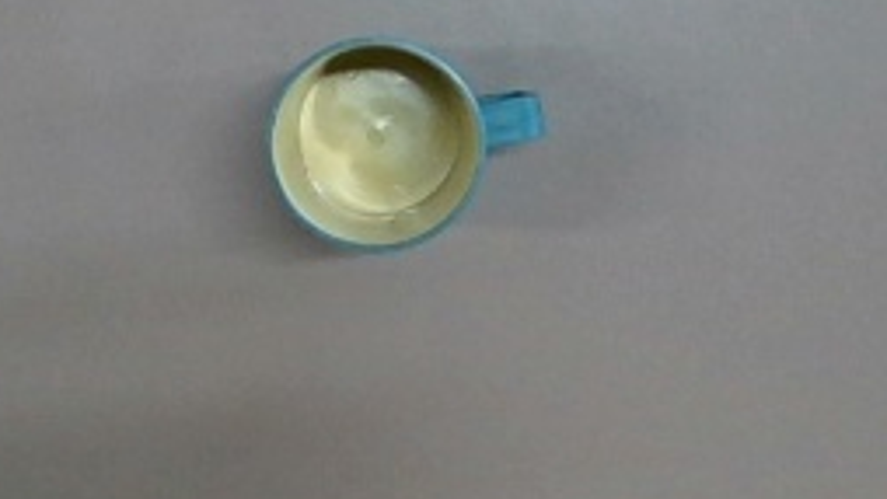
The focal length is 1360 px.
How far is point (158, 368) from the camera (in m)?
0.609
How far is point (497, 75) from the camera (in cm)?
60.6
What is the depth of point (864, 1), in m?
0.605
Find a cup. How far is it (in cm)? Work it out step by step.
Pixel: (385, 144)
Edge pixels: (298, 221), (451, 68)
Size in the image = sqrt((451 - 298)^2 + (221 - 68)^2) = 216 px
Actual size: about 9.0 cm
Distance from the camera = focal length * actual size / size in the image = 1360 * 9.0 / 216 = 56.7 cm
